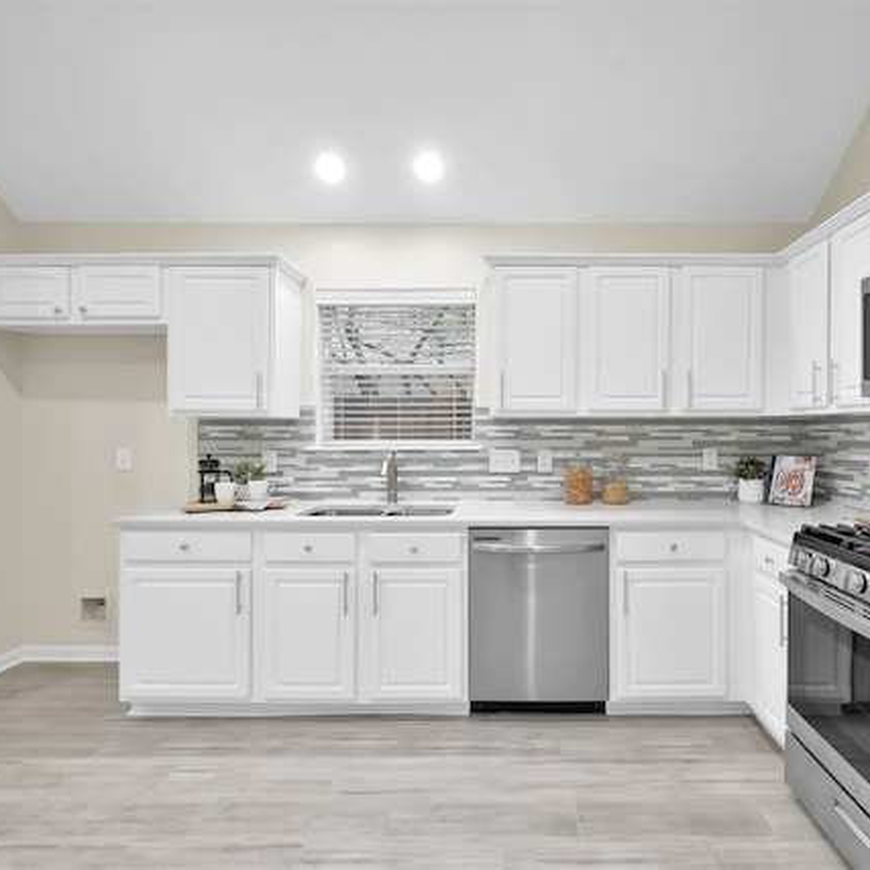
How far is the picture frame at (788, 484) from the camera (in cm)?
389.8
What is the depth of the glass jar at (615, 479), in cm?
413.1
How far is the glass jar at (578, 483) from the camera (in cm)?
397.3
